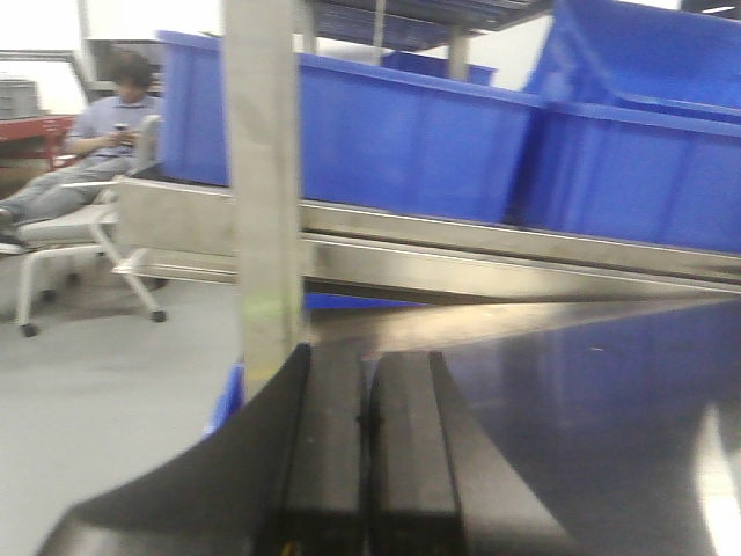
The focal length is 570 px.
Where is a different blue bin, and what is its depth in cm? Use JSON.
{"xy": [618, 173], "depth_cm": 64.8}
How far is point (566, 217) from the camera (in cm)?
66.6
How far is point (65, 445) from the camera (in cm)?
165.8
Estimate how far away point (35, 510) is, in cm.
141.6
